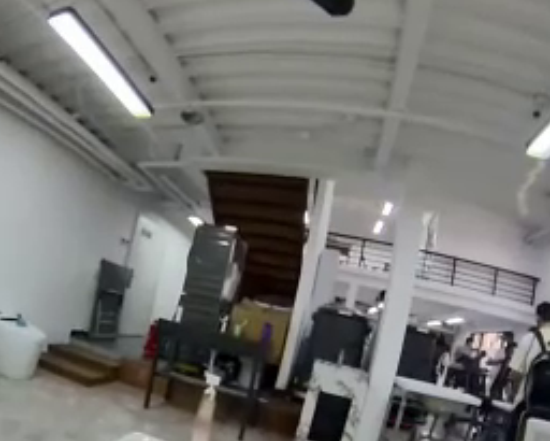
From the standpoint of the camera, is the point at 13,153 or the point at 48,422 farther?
the point at 13,153

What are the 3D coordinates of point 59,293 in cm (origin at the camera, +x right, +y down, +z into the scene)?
(-250.9, 73.8, 318.5)

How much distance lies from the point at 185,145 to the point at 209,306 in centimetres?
189.6

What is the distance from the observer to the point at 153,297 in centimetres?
507.8

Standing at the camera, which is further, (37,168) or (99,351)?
(99,351)

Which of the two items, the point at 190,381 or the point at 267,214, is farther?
the point at 267,214

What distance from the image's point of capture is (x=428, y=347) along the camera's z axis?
2.945 metres

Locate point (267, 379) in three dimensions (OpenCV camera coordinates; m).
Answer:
(-0.036, 1.627, 3.076)

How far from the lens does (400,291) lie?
2.870 metres

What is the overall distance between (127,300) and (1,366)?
263.4 cm

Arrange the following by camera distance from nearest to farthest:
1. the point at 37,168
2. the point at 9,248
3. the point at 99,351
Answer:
the point at 9,248 < the point at 37,168 < the point at 99,351

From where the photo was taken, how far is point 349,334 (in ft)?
9.969

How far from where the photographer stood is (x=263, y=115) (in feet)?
10.252

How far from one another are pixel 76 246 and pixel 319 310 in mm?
2947

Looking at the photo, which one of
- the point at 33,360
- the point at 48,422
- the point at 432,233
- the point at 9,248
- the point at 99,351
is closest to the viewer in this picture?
the point at 48,422

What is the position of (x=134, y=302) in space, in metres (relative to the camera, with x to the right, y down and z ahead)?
(-2.287, 1.263, 4.821)

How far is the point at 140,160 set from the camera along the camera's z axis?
13.411 feet

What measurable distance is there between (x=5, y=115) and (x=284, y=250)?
11.931ft

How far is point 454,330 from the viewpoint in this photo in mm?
8391

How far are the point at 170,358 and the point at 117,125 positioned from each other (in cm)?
263.3

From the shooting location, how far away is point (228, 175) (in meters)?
4.043

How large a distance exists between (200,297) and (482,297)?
26.263 ft

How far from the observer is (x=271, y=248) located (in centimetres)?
457.8
